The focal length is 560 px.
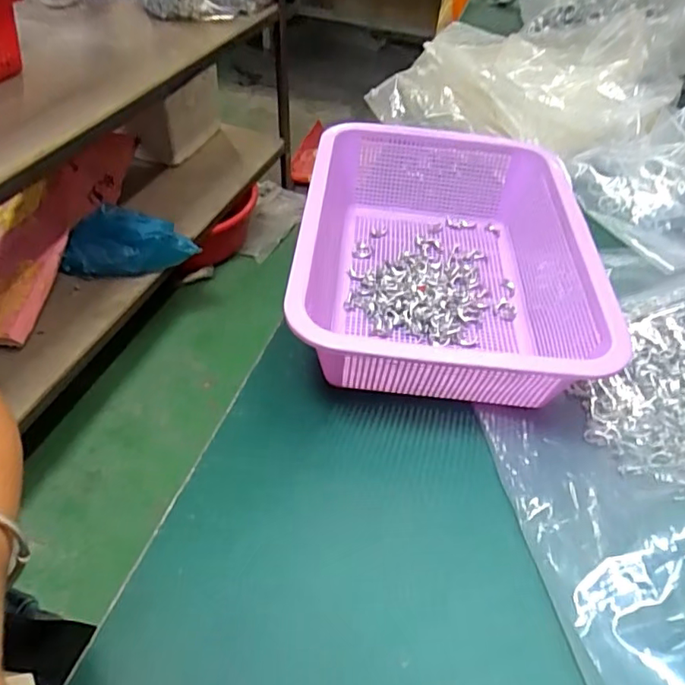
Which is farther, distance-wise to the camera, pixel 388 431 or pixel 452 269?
pixel 452 269

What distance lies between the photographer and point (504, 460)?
380 mm

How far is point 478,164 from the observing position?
1.749 feet

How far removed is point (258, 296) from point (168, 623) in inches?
49.37

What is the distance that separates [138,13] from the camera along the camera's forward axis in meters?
1.25

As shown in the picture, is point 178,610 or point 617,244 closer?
point 178,610

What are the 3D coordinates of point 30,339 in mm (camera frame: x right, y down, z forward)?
(-618, -7, 1110)

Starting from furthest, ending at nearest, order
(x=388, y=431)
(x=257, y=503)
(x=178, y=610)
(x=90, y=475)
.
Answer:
(x=90, y=475), (x=388, y=431), (x=257, y=503), (x=178, y=610)

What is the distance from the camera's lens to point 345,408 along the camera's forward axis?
0.40 meters

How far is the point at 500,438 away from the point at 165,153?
138.1cm

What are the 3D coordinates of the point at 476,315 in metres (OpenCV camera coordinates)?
(0.112, -0.023, 0.468)

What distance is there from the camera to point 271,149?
162.3cm

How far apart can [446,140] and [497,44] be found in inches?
17.41

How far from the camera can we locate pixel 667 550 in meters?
0.30

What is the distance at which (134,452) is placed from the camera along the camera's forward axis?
1.19 meters

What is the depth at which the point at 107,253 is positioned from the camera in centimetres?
120.2

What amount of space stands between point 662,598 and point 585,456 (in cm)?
11.1

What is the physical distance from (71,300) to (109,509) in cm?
44.6

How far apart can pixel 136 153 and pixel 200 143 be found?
16.9cm

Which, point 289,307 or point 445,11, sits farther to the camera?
point 445,11

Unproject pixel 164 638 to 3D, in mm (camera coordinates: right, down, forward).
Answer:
(-92, 153, 291)

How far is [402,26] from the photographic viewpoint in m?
2.04

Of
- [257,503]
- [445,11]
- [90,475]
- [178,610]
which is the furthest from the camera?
[445,11]
